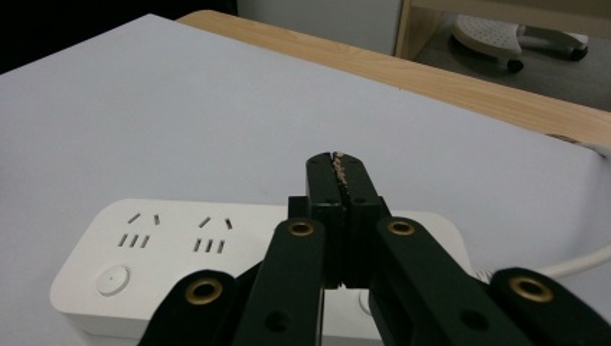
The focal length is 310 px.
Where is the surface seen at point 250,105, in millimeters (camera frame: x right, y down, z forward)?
(-54, -66, 310)

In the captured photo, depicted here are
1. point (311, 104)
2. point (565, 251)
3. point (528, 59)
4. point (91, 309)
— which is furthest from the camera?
point (528, 59)

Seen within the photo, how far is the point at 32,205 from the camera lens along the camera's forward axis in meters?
0.229

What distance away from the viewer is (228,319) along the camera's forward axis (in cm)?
5.2

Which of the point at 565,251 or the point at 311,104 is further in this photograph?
the point at 311,104

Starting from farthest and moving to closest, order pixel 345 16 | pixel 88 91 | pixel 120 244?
pixel 345 16 > pixel 88 91 > pixel 120 244

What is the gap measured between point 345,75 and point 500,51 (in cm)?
149.2

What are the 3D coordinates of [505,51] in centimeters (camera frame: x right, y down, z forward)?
(93.2, -56.6, 144.7)

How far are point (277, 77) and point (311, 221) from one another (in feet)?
0.979

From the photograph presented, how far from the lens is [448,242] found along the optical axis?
15.8 cm

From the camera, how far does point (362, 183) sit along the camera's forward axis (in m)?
0.088

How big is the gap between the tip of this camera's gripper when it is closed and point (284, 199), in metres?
0.114

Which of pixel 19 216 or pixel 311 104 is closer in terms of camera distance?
pixel 19 216

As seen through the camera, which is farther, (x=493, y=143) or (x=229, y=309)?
(x=493, y=143)

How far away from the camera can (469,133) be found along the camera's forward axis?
0.262 meters

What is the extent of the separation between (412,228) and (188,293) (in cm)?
5.0

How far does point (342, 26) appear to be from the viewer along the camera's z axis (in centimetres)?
137.0

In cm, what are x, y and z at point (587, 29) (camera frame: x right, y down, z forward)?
(91.3, -46.3, 101.0)

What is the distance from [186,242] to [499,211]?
19.8 centimetres

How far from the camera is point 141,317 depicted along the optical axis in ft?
0.456

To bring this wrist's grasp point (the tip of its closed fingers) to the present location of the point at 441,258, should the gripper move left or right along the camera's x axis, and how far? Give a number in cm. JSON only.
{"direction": "right", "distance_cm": 1.8}

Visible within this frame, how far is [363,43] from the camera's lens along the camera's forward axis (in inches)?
54.07

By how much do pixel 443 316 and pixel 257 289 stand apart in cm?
3.0

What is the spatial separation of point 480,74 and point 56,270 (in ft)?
5.499

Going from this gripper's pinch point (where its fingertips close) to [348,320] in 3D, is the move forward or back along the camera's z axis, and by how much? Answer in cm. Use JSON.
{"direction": "forward", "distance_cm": 2.2}

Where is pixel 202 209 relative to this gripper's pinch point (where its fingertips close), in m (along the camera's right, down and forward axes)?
(-0.068, 0.015, 0.067)

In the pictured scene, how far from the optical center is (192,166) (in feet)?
0.827
